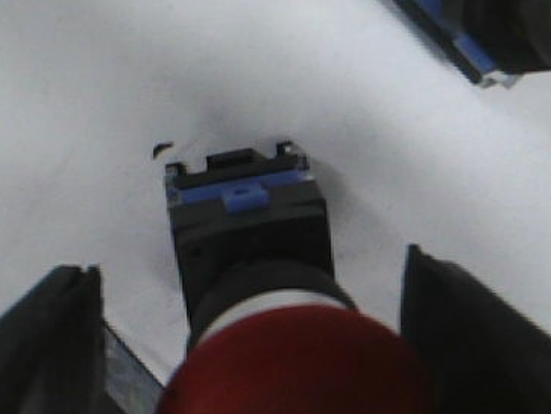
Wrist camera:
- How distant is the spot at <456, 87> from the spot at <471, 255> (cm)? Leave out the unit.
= 4.3
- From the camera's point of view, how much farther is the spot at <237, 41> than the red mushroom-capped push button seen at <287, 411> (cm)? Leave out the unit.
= 5.5
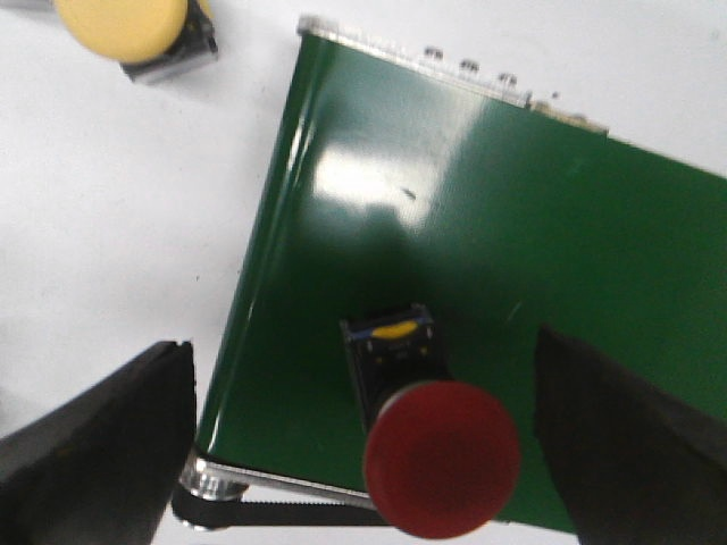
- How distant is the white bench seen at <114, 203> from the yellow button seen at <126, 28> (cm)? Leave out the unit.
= 10.1
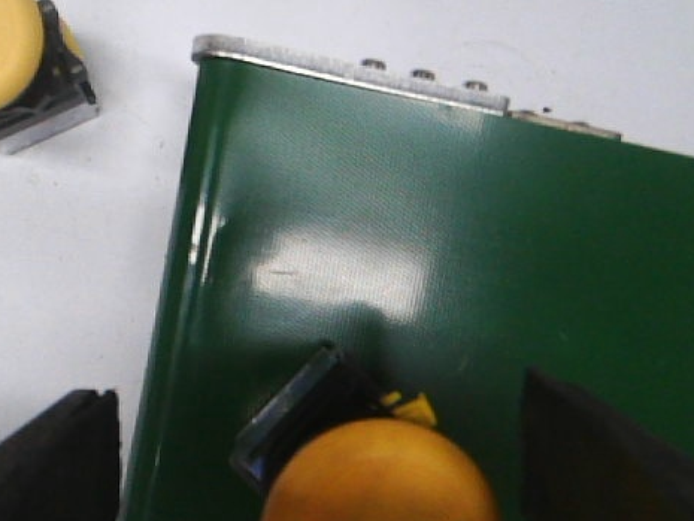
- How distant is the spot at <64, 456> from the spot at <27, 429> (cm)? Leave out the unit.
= 0.6
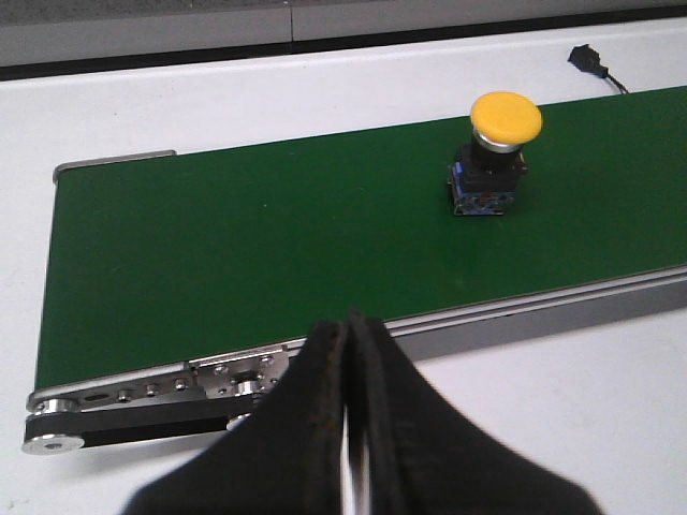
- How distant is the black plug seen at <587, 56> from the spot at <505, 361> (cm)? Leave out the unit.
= 33.7
